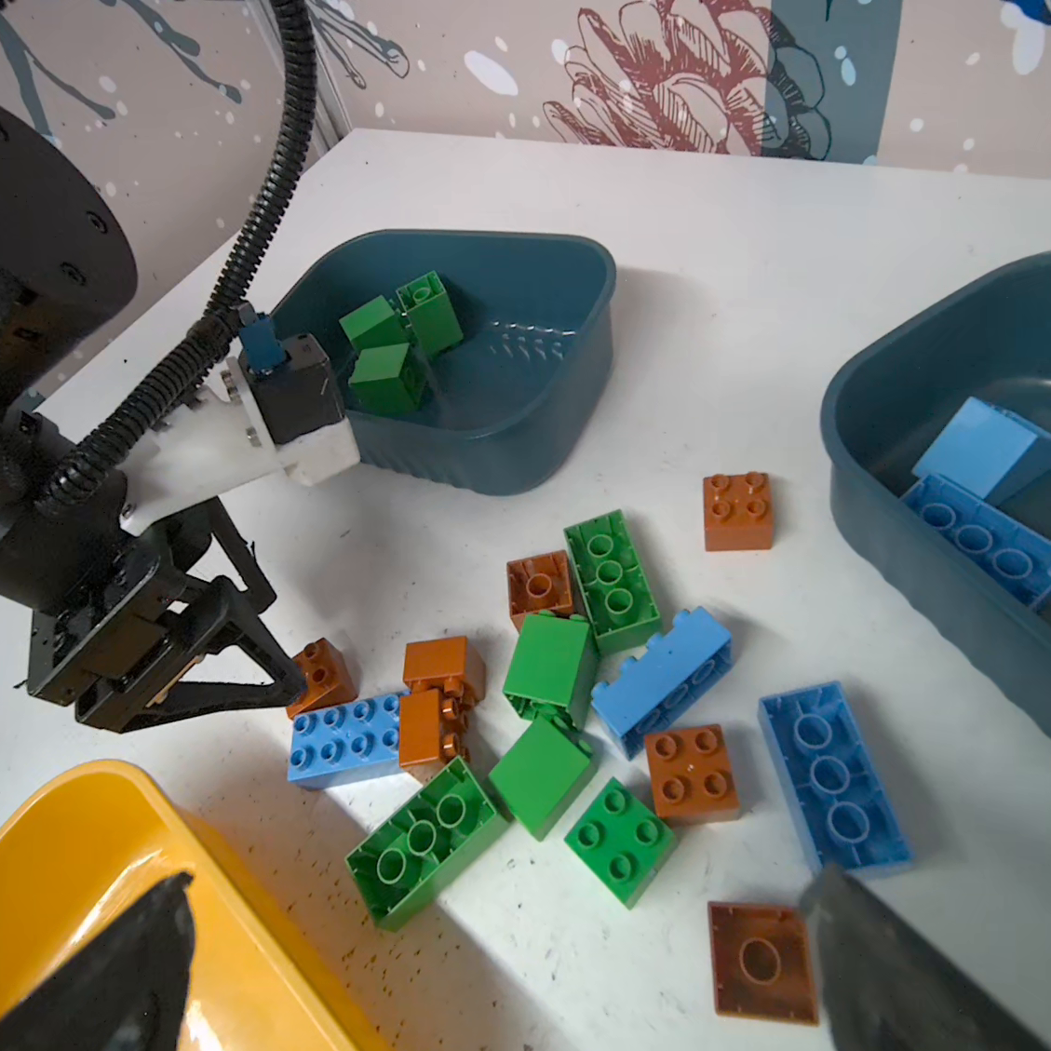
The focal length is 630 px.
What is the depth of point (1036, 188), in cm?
39.5
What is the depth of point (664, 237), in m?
0.478
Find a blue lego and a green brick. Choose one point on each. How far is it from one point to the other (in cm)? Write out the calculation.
Blue lego: pixel (1021, 560), depth ~ 25.5 cm
Green brick: pixel (624, 840), depth ~ 24.6 cm
Difference across the image ~ 19.2 cm
Depth difference = 25.5 - 24.6 = 0.9 cm
Total distance = sqrt(difference across the image**2 + depth difference**2) = sqrt(19.2**2 + 0.9**2) = 19.2 cm
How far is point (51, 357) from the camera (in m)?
0.169
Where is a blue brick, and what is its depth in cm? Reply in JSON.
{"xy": [835, 793], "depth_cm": 23.1}
